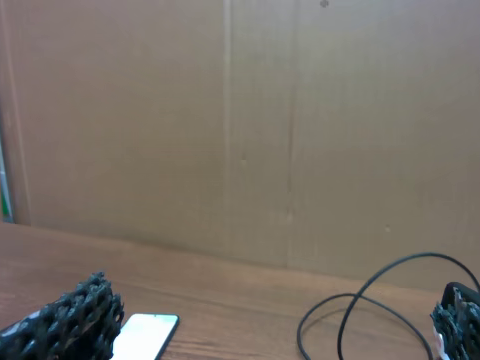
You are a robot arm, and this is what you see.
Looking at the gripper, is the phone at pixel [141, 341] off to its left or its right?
left

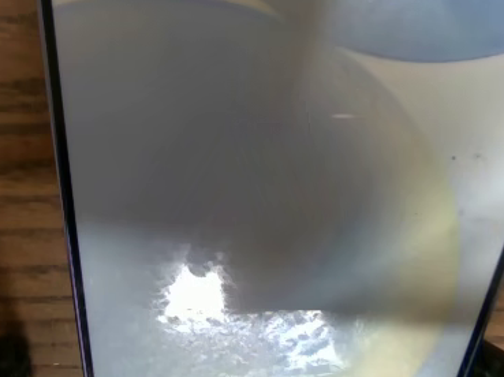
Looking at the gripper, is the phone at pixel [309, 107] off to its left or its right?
right

